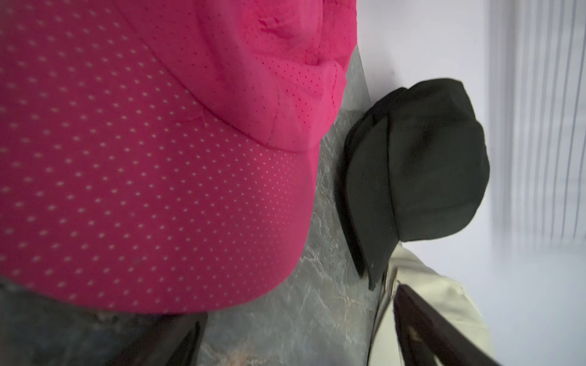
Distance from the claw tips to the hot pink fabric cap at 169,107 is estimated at 9.1 centimetres.
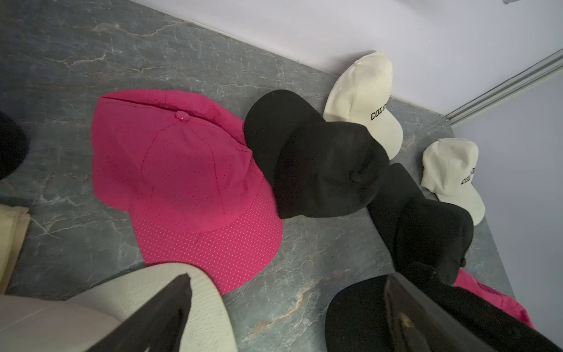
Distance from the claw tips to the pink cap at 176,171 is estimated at 18.0 centimetres.
